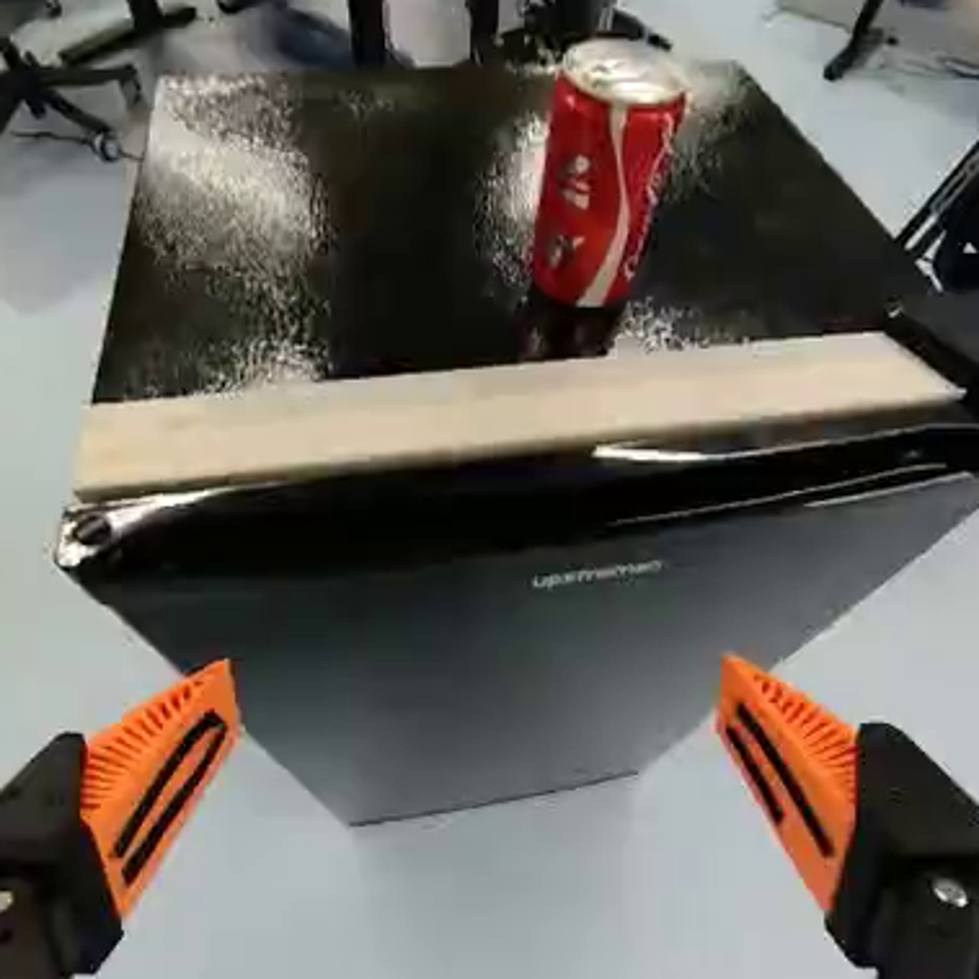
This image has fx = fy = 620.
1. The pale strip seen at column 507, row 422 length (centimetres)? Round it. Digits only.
42
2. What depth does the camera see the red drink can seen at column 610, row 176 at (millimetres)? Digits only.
272
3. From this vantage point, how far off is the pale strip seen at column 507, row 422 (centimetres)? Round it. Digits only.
29
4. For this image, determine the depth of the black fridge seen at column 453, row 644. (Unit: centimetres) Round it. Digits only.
37
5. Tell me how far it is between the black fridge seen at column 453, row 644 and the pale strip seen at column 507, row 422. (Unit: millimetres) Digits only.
145
